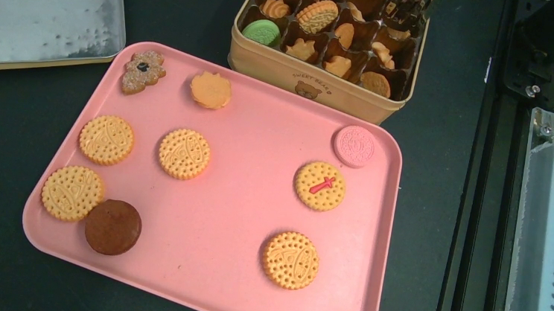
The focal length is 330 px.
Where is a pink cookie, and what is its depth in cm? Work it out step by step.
Location: (353, 139)
Opposite edges: (333, 146), (373, 146)
Span in pixels = 373 - 333 = 40 px
Actual span ≈ 4.2 cm
Depth = focal length × actual span / span in pixels = 330 × 4.2 / 40 = 34.6 cm
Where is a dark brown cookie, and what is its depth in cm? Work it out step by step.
Location: (112, 221)
Opposite edges: (85, 227), (141, 227)
Span in pixels = 141 - 85 = 56 px
Actual span ≈ 4.4 cm
Depth = focal length × actual span / span in pixels = 330 × 4.4 / 56 = 25.9 cm
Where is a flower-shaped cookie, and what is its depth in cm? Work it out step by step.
Location: (144, 69)
Opposite edges: (123, 75), (163, 67)
Span in pixels = √((163 - 123)² + (75 - 67)²) = 41 px
Actual span ≈ 4.0 cm
Depth = focal length × actual span / span in pixels = 330 × 4.0 / 41 = 32.2 cm
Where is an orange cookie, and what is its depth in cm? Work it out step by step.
Location: (290, 255)
Opposite edges: (291, 232), (291, 289)
Span in pixels = 289 - 232 = 57 px
Actual span ≈ 4.6 cm
Depth = focal length × actual span / span in pixels = 330 × 4.6 / 57 = 26.6 cm
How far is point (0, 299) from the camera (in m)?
0.247
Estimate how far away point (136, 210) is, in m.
0.266
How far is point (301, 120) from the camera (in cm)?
33.4
